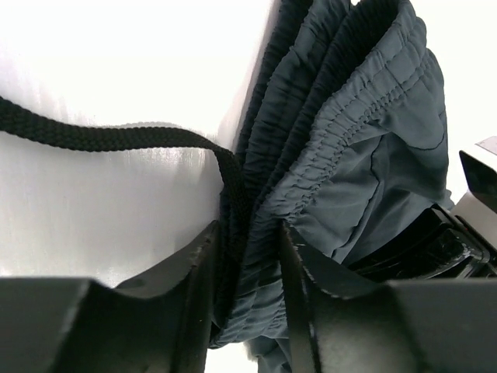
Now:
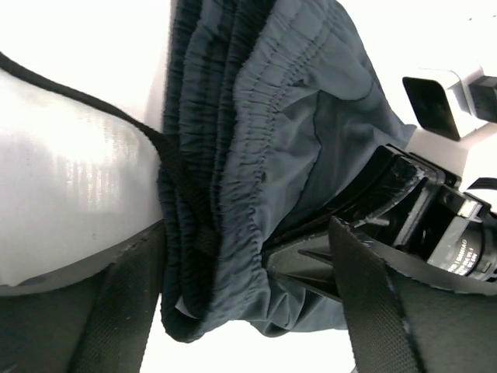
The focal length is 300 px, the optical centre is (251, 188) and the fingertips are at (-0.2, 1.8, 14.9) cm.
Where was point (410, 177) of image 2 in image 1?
[456, 253]
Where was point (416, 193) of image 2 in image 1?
[460, 267]
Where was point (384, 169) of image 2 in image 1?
[431, 235]
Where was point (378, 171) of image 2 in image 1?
[424, 235]
